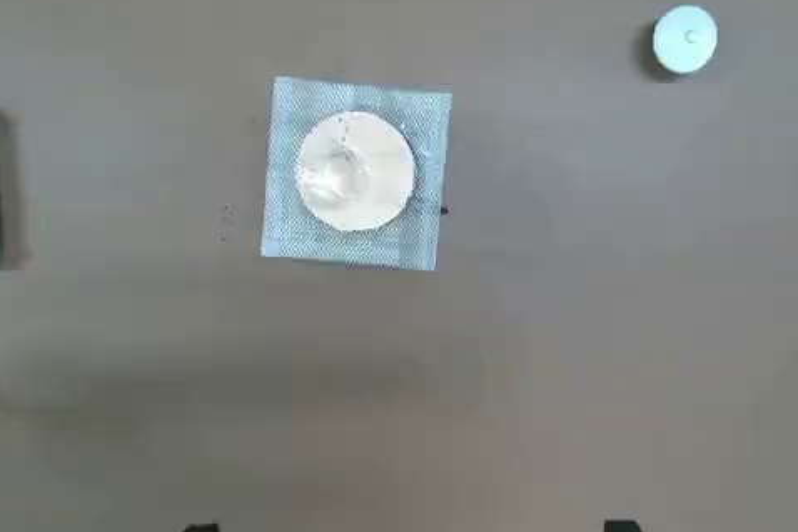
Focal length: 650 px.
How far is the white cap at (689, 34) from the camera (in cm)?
48.7
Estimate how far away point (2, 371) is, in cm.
61.9
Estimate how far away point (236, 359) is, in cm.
61.3
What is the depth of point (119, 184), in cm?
58.8
